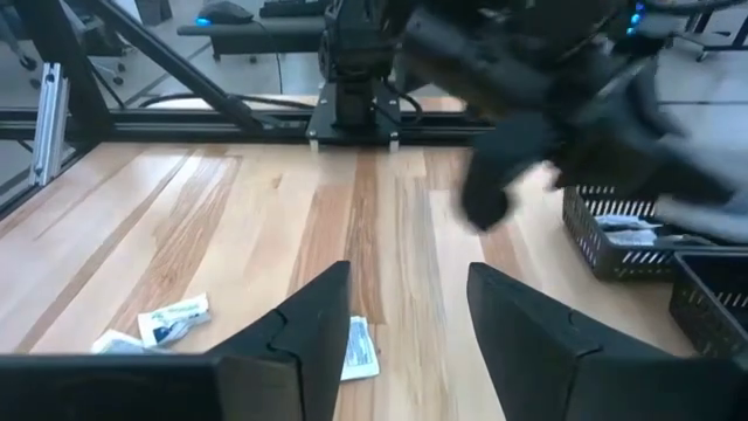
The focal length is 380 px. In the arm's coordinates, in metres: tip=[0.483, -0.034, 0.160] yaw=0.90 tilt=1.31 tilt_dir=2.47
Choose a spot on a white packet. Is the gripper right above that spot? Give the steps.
White packet: at (165, 325)
Where the gripper would land: below the image
Offset right in the image ≈ -0.170 m
Offset up in the image ≈ 0.104 m
Image right, in the arm's axes = (cos(yaw), sin(yaw)) = (cos(0.90), sin(0.90)) = (0.622, 0.783)
Image up, in the arm's axes = (-sin(yaw), cos(yaw)) = (-0.783, 0.622)
Move = offset right · image right + offset up · image up = -0.170 · (0.622, 0.783) + 0.104 · (-0.783, 0.622) = (-0.187, -0.068) m
Goal = tip + move = (0.483, -0.034) + (-0.187, -0.068) = (0.296, -0.102) m
Length of the move = √((-0.187)² + (-0.068)²) = 0.199 m
Lined up (within 0.02 m)? 0.199 ≥ 0.02, so no
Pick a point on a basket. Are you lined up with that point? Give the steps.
Basket: at (722, 309)
Where the gripper would land: below the image
Offset right in the image ≈ 0.214 m
Offset up in the image ≈ 0.081 m
Image right, in the arm's axes = (cos(yaw), sin(yaw)) = (cos(0.90), sin(0.90)) = (0.622, 0.783)
Image up, in the arm's axes = (-sin(yaw), cos(yaw)) = (-0.783, 0.622)
Move = offset right · image right + offset up · image up = 0.214 · (0.622, 0.783) + 0.081 · (-0.783, 0.622) = (0.070, 0.218) m
Goal = tip + move = (0.483, -0.034) + (0.070, 0.218) = (0.553, 0.184) m
Length of the move = √(0.070² + 0.218²) = 0.229 m
Lined up (within 0.02 m)? 0.229 ≥ 0.02, so no
